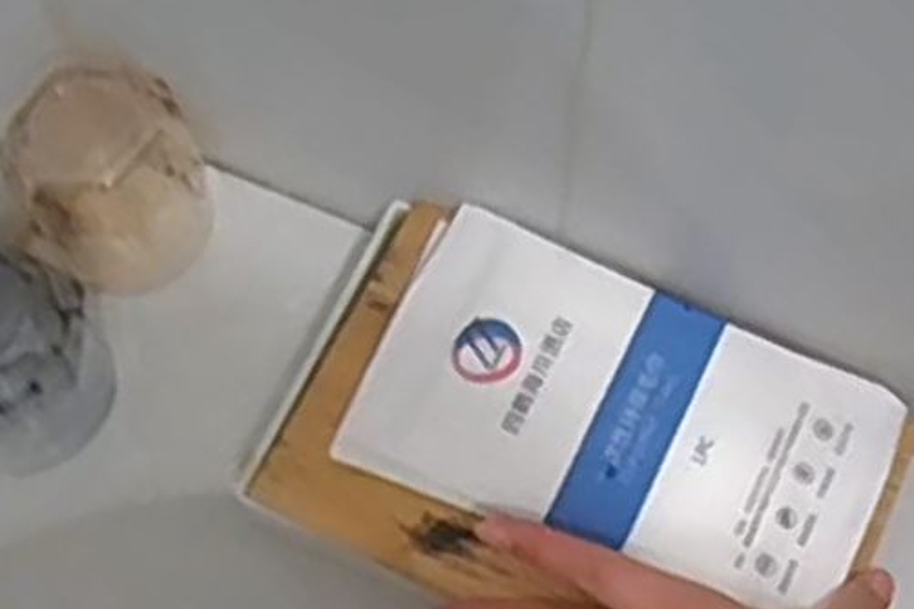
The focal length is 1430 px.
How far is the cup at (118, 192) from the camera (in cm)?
63.1
